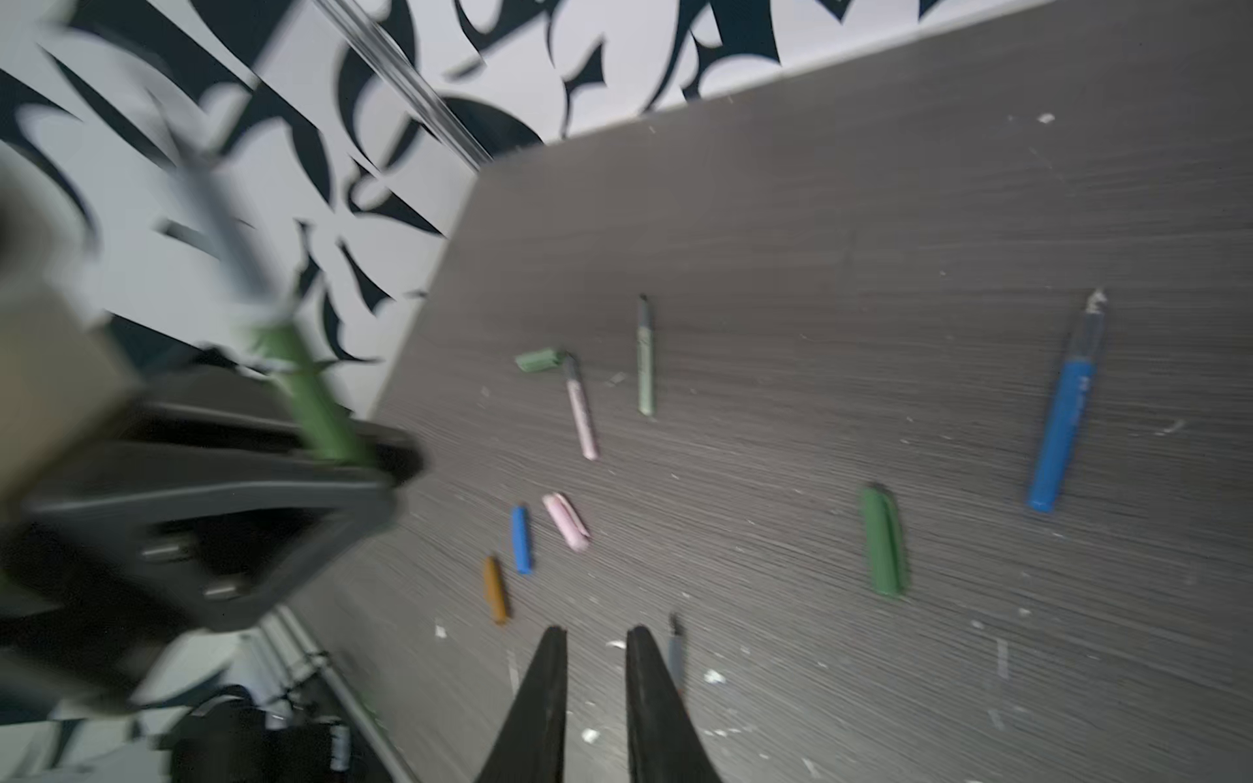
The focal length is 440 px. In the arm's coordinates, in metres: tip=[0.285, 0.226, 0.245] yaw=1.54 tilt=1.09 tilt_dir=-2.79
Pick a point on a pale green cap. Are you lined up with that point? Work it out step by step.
Pale green cap: at (539, 359)
Spot straight below the gripper: (816, 646)
Offset right in the image: about -0.222 m
Offset up in the image: about 0.264 m
Image right, in the arm's axes = (cos(yaw), sin(yaw)) = (cos(1.54), sin(1.54)) = (0.031, 1.000)
Image up, in the arm's axes = (-sin(yaw), cos(yaw)) = (-1.000, 0.031)
Move = offset right * image right + offset up * image up = -0.222 * (0.031, 1.000) + 0.264 * (-1.000, 0.031) = (-0.271, -0.214) m
New position = tip + move = (0.285, 0.226) + (-0.271, -0.214) = (0.014, 0.012) m
Distance to move = sqrt((-0.271)^2 + (-0.214)^2) = 0.345 m
Lined up (within 0.02 m)? 0.345 >= 0.02, so no
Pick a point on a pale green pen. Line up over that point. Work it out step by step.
Pale green pen: at (645, 359)
Spot straight below the gripper: (816, 646)
Offset right in the image: about -0.094 m
Offset up in the image: about 0.219 m
Image right, in the arm's axes = (cos(yaw), sin(yaw)) = (cos(1.54), sin(1.54)) = (0.031, 1.000)
Image up, in the arm's axes = (-sin(yaw), cos(yaw)) = (-1.000, 0.031)
Move = offset right * image right + offset up * image up = -0.094 * (0.031, 1.000) + 0.219 * (-1.000, 0.031) = (-0.222, -0.087) m
New position = tip + move = (0.285, 0.226) + (-0.222, -0.087) = (0.063, 0.139) m
Distance to move = sqrt((-0.222)^2 + (-0.087)^2) = 0.238 m
Lined up before the move (within 0.02 m)? 0.238 >= 0.02, so no
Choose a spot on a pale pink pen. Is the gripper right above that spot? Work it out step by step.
Pale pink pen: at (583, 419)
Spot straight below the gripper: (816, 646)
Offset right in the image: about -0.165 m
Offset up in the image: about 0.182 m
Image right, in the arm's axes = (cos(yaw), sin(yaw)) = (cos(1.54), sin(1.54)) = (0.031, 1.000)
Image up, in the arm's axes = (-sin(yaw), cos(yaw)) = (-1.000, 0.031)
Move = offset right * image right + offset up * image up = -0.165 * (0.031, 1.000) + 0.182 * (-1.000, 0.031) = (-0.187, -0.159) m
New position = tip + move = (0.285, 0.226) + (-0.187, -0.159) = (0.098, 0.067) m
Distance to move = sqrt((-0.187)^2 + (-0.159)^2) = 0.245 m
Lined up (within 0.02 m)? 0.245 >= 0.02, so no
